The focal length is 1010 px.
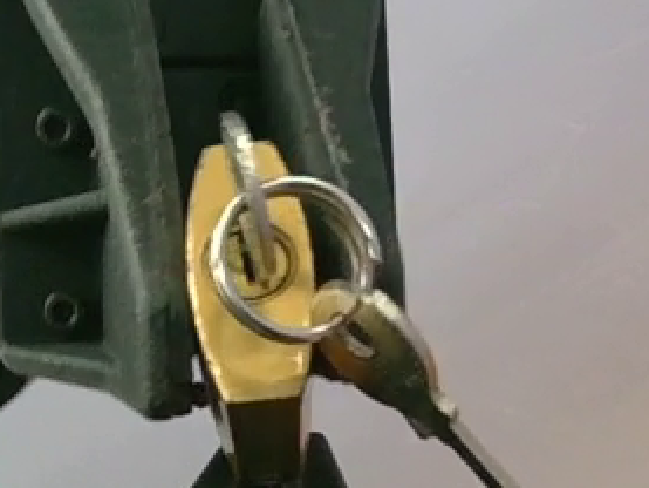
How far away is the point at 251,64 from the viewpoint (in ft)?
0.576

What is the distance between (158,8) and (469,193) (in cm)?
54.7

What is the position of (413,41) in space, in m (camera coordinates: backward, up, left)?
(-0.690, 0.135, -0.060)

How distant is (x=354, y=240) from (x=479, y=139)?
609mm

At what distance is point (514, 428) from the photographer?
0.728 m

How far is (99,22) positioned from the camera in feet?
0.451

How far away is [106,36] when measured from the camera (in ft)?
0.445

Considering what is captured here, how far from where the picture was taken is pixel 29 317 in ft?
0.527

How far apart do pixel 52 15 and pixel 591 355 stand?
0.640m

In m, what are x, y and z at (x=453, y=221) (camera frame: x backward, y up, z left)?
(-0.708, 0.014, -0.090)

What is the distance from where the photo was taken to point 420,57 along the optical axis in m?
0.692

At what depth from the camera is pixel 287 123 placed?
0.474 ft

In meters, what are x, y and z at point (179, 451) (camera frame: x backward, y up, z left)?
(-0.713, -0.149, 0.104)

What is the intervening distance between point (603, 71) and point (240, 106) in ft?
1.885

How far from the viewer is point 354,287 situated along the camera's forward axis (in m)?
0.102

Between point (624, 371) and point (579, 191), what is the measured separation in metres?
0.136

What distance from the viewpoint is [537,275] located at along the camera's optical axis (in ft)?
2.349
